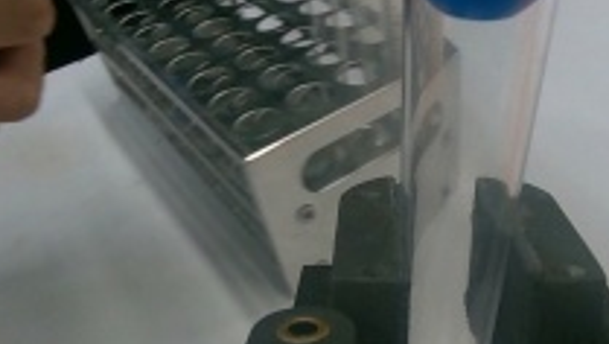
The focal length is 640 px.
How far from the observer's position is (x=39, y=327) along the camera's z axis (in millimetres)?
300

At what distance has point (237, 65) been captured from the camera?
0.947 ft

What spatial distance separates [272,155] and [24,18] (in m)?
0.09

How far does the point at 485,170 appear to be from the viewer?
0.07 metres

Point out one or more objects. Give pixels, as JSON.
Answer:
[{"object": "clear tube", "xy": [464, 182]}]

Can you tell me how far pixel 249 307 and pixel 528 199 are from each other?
0.653ft

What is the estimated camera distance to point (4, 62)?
214 millimetres

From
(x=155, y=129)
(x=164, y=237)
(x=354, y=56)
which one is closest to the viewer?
(x=354, y=56)

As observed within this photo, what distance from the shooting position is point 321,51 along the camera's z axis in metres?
0.28

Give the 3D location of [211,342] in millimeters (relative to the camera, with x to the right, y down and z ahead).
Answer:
(-38, 72, 267)

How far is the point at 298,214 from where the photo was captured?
0.832 feet

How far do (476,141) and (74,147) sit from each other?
382 mm

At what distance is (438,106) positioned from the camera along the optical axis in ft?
0.22

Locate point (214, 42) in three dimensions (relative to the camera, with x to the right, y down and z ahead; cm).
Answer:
(-4.0, -5.9, 31.1)

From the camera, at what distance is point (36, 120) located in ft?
1.49

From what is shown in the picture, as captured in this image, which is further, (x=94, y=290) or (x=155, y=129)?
(x=155, y=129)

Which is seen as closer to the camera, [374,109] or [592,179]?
[374,109]
